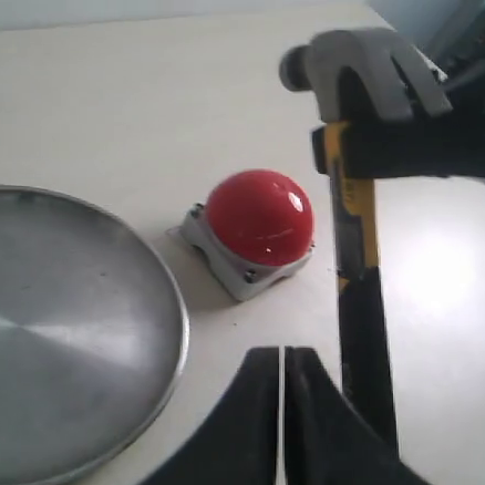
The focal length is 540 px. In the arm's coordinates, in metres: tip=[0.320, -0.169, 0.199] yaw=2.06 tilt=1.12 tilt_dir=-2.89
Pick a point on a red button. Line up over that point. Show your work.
Red button: pixel (257, 216)
Where the gripper would land: below the picture
Error right in the picture: about 0.063 m
Error up in the picture: about 0.223 m
Picture right, in the arm's axes = (cos(yaw), sin(yaw)) = (cos(2.06), sin(2.06)) = (-0.470, 0.883)
Picture up, in the arm's axes = (-sin(yaw), cos(yaw)) = (-0.883, -0.470)
Move = error right * picture right + error up * picture up = 0.063 * (-0.470, 0.883) + 0.223 * (-0.883, -0.470) = (-0.227, -0.049) m
Target = tip + move = (0.320, -0.169) + (-0.227, -0.049) = (0.093, -0.218) m
Distance to move = sqrt((-0.227)^2 + (-0.049)^2) = 0.232 m
Already lined up (within 0.02 m)? 0.232 >= 0.02, so no
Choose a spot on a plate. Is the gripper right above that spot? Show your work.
Plate: pixel (29, 333)
Where the gripper would land: below the picture
Error right in the picture: about -0.060 m
Error up in the picture: about 0.121 m
Picture right, in the arm's axes = (cos(yaw), sin(yaw)) = (cos(2.06), sin(2.06)) = (-0.470, 0.883)
Picture up, in the arm's axes = (-sin(yaw), cos(yaw)) = (-0.883, -0.470)
Move = error right * picture right + error up * picture up = -0.060 * (-0.470, 0.883) + 0.121 * (-0.883, -0.470) = (-0.079, -0.110) m
Target = tip + move = (0.320, -0.169) + (-0.079, -0.110) = (0.241, -0.279) m
Distance to move = sqrt((-0.079)^2 + (-0.110)^2) = 0.135 m
Lined up (within 0.02 m)? 0.135 >= 0.02, so no
